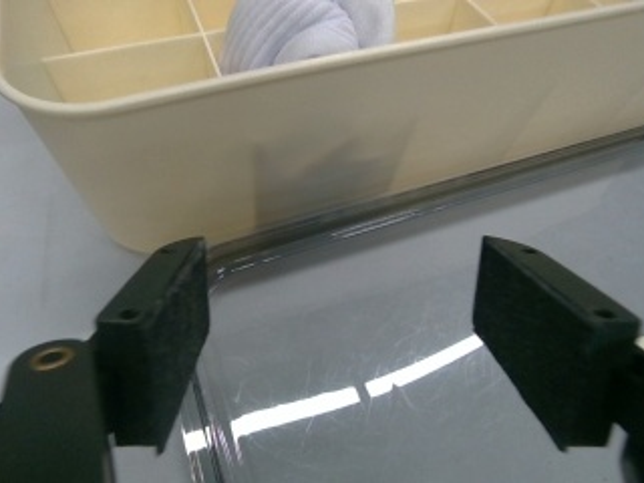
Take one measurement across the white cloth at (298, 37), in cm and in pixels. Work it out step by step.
Physical span ≈ 5.9 cm
Edge pixels: (226, 37), (393, 37)
Span in pixels = 393 − 226 = 167 px
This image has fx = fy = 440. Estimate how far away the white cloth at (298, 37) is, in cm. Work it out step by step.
Depth = focal length × physical span / span in pixels = 440 × 5.9 / 167 = 15.5 cm
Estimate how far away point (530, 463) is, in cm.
13.2
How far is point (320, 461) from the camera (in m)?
0.130
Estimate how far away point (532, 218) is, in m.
0.185
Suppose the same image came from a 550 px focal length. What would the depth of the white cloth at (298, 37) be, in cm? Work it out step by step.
Depth = focal length × physical span / span in pixels = 550 × 5.9 / 167 = 19.4 cm
